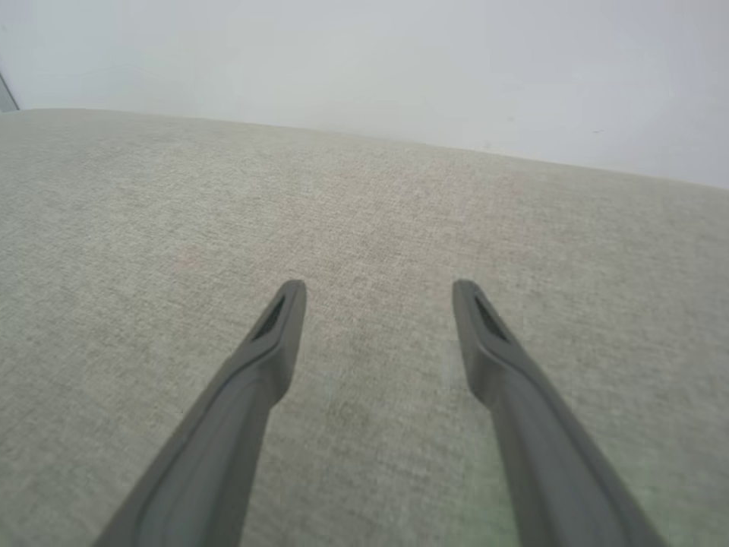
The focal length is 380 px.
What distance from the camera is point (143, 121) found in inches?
14.16

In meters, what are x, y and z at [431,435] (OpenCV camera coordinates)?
(0.018, 0.043, 0.097)

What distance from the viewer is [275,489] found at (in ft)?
0.292

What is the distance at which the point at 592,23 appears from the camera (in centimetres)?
32.3

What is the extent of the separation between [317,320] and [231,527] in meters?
0.073

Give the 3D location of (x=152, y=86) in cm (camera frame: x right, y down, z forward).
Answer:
(-33.4, -29.4, 57.7)

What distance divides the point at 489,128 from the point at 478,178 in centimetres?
22.7

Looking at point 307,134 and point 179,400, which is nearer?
point 179,400

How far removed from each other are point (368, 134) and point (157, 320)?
1.318 ft

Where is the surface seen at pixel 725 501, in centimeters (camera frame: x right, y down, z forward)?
(8.6, 5.5, 8.0)

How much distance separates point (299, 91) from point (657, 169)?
427mm

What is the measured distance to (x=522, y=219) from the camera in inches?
7.04

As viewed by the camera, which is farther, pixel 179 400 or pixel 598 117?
pixel 598 117

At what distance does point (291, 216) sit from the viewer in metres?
0.185

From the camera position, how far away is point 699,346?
0.115 m

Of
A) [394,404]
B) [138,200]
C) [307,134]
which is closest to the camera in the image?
[394,404]

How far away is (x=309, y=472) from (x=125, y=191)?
0.199 metres

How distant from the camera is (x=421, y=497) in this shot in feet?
0.282

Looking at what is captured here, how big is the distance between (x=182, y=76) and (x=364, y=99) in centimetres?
29.4

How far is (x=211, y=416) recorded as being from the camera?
68 millimetres

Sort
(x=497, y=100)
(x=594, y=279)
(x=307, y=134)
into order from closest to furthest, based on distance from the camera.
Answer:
(x=594, y=279), (x=307, y=134), (x=497, y=100)

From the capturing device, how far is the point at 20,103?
751mm

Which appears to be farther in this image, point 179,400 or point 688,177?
point 688,177
